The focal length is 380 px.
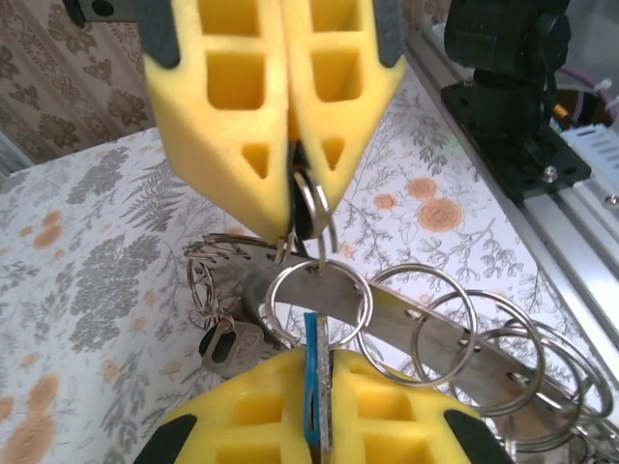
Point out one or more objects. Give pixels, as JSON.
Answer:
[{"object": "flat grey metal strip", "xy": [440, 333]}, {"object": "round silver wire keyring", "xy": [274, 302]}, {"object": "thin blue key", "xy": [310, 387]}, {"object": "black-headed key", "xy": [227, 343]}]

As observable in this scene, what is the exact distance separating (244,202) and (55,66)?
2.339ft

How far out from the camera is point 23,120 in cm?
66.3

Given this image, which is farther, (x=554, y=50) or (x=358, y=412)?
(x=554, y=50)

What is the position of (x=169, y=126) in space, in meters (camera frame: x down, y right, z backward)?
(-0.020, -0.026, -0.069)

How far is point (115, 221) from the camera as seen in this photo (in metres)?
0.480

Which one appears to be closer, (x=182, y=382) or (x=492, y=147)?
(x=182, y=382)

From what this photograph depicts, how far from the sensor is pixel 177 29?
64 millimetres

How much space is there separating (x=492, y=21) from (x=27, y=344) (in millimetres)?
522

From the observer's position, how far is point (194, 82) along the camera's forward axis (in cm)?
6.5

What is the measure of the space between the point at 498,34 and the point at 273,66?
29.5 centimetres

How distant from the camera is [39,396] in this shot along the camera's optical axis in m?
0.335

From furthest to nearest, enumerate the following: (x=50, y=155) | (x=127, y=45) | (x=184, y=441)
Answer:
(x=50, y=155)
(x=127, y=45)
(x=184, y=441)

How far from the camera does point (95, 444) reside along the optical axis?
291 millimetres

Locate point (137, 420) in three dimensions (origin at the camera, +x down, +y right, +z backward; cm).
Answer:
(14.9, -13.8, -29.4)

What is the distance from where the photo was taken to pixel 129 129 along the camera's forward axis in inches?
27.31

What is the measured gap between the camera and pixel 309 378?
0.220 ft
